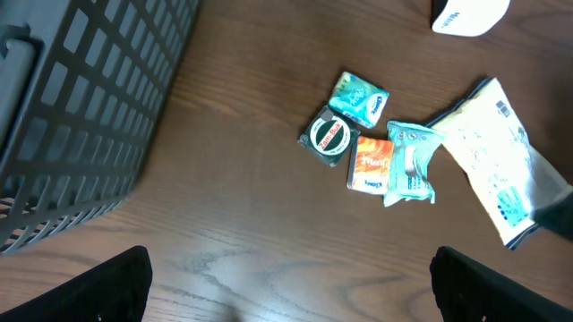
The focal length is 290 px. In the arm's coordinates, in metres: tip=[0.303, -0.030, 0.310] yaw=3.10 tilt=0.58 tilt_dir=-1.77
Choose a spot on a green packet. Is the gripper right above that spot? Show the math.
Green packet: at (329, 137)
Where the gripper would land: (264, 209)
Offset right in the picture ≈ 0.086 m
Offset up in the picture ≈ 0.101 m
Picture right, in the arm's axes = (cos(yaw), sin(yaw)) = (cos(3.10), sin(3.10)) = (-0.999, 0.042)
Picture up, in the arm's axes = (-sin(yaw), cos(yaw)) = (-0.042, -0.999)
Move = offset right × picture right + offset up × picture up = 0.086 × (-0.999, 0.042) + 0.101 × (-0.042, -0.999) = (-0.090, -0.097) m
New position = tip + move = (0.303, -0.030) + (-0.090, -0.097) = (0.213, -0.127) m
Distance to move = √((-0.090)² + (-0.097)²) = 0.132 m
Lined up (within 0.02 m)? 0.132 ≥ 0.02, so no
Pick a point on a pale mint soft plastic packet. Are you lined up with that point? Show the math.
Pale mint soft plastic packet: at (416, 139)
Where the gripper would land: (264, 209)
Offset right in the picture ≈ 0.207 m
Offset up in the picture ≈ 0.099 m
Picture right, in the arm's axes = (cos(yaw), sin(yaw)) = (cos(3.10), sin(3.10)) = (-0.999, 0.042)
Picture up, in the arm's axes = (-sin(yaw), cos(yaw)) = (-0.042, -0.999)
Move = offset right × picture right + offset up × picture up = 0.207 × (-0.999, 0.042) + 0.099 × (-0.042, -0.999) = (-0.211, -0.090) m
New position = tip + move = (0.303, -0.030) + (-0.211, -0.090) = (0.092, -0.120) m
Distance to move = √((-0.211)² + (-0.090)²) = 0.229 m
Lined up (within 0.02 m)? 0.229 ≥ 0.02, so no
